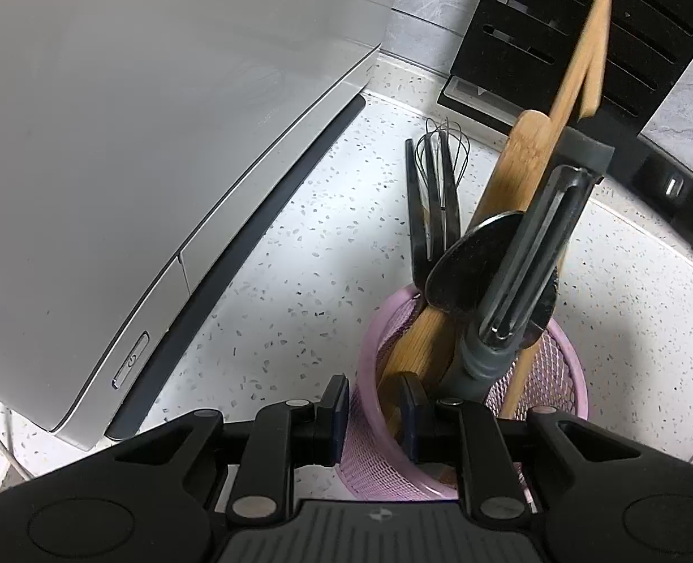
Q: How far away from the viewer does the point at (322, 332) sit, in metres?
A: 0.243 metres
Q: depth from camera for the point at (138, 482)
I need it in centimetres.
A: 6.4 centimetres
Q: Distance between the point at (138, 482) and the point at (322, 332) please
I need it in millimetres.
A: 181 millimetres
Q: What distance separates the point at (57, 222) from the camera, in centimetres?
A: 9.4 centimetres
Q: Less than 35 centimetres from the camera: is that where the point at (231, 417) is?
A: yep
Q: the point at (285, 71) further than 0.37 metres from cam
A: nope
